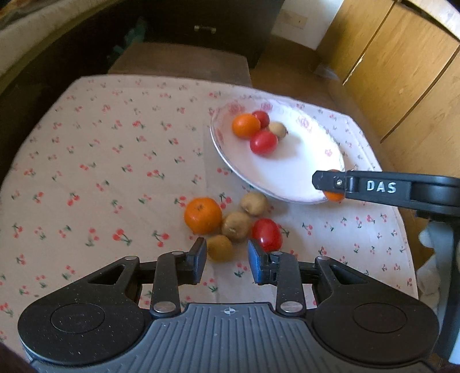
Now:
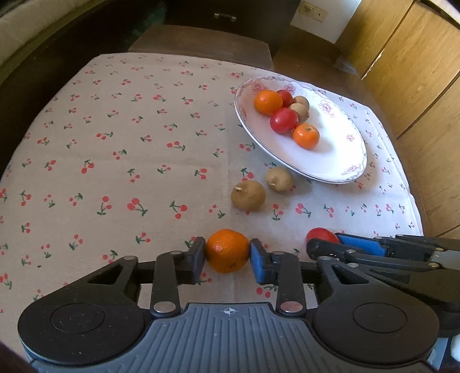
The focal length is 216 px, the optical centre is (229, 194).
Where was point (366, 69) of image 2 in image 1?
[347, 74]
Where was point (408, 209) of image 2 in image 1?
[391, 217]
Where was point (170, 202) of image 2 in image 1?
[152, 232]
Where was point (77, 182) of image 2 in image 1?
[65, 214]
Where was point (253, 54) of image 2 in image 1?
[231, 71]
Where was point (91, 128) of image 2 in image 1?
[74, 159]
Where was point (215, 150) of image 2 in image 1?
[193, 177]
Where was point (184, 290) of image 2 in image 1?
hidden
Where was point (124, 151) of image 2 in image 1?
[107, 182]
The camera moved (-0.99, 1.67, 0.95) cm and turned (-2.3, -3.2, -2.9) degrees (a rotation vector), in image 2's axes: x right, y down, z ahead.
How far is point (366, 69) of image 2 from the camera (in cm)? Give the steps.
Match in image 1: (347, 74)
Lens distortion: too large to triangulate
Estimated depth ≈ 80.1 cm
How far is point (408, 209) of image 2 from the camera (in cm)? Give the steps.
Match in image 1: (391, 217)
Lens distortion: too large to triangulate
Estimated depth ≈ 26.0 cm
